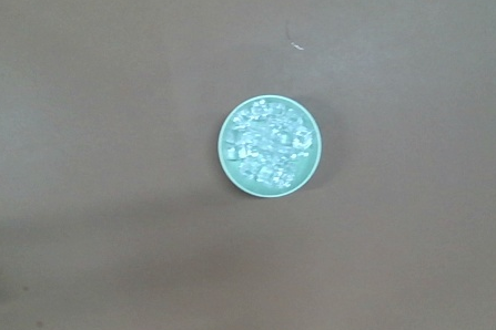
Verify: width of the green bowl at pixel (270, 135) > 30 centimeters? no
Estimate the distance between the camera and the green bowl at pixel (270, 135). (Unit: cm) 58.5
